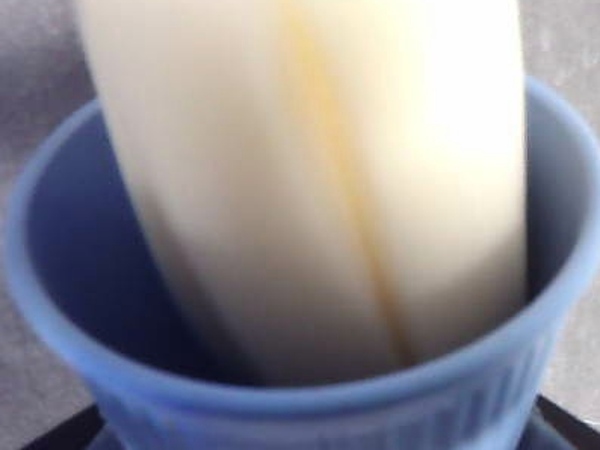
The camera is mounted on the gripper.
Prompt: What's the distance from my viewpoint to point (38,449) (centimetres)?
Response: 9.8

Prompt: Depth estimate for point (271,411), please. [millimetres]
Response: 66

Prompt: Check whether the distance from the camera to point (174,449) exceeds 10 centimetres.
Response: no

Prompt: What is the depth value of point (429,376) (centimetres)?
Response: 6.6

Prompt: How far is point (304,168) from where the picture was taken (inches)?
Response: 3.2

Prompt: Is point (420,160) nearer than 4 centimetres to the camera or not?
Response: no

